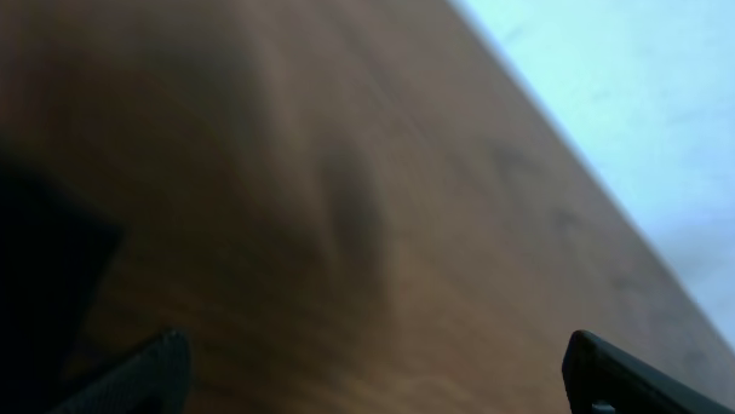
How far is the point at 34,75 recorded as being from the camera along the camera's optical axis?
11.7 cm

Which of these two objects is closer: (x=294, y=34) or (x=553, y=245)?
(x=294, y=34)

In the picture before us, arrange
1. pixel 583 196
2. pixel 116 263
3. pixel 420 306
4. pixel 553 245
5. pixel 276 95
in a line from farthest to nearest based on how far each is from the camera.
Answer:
pixel 583 196 > pixel 553 245 > pixel 420 306 > pixel 276 95 > pixel 116 263

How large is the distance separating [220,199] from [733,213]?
0.482 m

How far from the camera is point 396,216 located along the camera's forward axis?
20.1cm

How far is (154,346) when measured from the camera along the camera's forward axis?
0.085m

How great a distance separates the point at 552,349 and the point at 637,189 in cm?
22.7

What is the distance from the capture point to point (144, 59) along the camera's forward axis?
13.9 cm

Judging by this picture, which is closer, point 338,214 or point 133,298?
point 133,298

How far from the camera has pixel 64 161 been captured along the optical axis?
0.117 meters

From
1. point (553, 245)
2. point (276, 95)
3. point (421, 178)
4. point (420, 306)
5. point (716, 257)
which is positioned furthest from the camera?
point (716, 257)

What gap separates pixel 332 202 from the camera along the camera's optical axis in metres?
0.177

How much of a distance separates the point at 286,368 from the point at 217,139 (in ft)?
0.293

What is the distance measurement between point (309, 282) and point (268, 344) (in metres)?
0.029

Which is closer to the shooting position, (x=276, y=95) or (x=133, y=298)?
(x=133, y=298)

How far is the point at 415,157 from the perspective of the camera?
223 millimetres

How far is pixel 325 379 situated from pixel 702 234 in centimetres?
46.5

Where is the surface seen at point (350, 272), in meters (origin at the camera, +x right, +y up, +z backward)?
(-0.007, -0.029, -0.174)

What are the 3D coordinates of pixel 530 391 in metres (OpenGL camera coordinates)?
(0.102, -0.115, -0.241)

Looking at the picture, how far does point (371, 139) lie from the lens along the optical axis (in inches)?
7.99

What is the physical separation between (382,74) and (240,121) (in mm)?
96

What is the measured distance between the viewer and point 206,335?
13.0 cm

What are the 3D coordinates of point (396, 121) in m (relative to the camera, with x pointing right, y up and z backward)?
(0.016, 0.048, -0.220)
